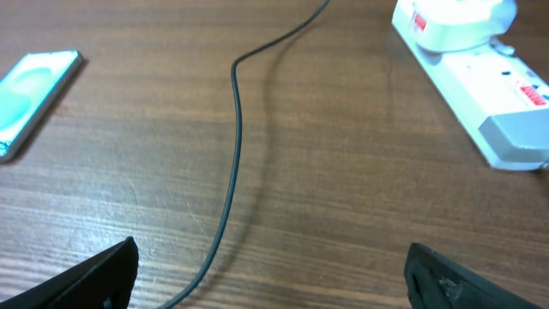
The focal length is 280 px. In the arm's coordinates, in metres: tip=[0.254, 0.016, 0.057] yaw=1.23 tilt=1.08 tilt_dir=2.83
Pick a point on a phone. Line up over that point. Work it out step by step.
Phone: pixel (37, 78)
Spot straight below the gripper: (278, 295)
Offset right in the picture ≈ -0.243 m
Offset up in the picture ≈ 0.196 m
Picture right, in the arm's axes = (cos(yaw), sin(yaw)) = (cos(1.23), sin(1.23)) = (0.334, 0.942)
Picture up, in the arm's axes = (-sin(yaw), cos(yaw)) = (-0.942, 0.334)
Move = offset right * picture right + offset up * picture up = -0.243 * (0.334, 0.942) + 0.196 * (-0.942, 0.334) = (-0.266, -0.163) m
Goal = tip + move = (0.254, 0.016) + (-0.266, -0.163) = (-0.012, -0.147) m
Length of the move = sqrt((-0.266)^2 + (-0.163)^2) = 0.312 m
Lined up to begin with (within 0.02 m)? 0.312 >= 0.02, so no
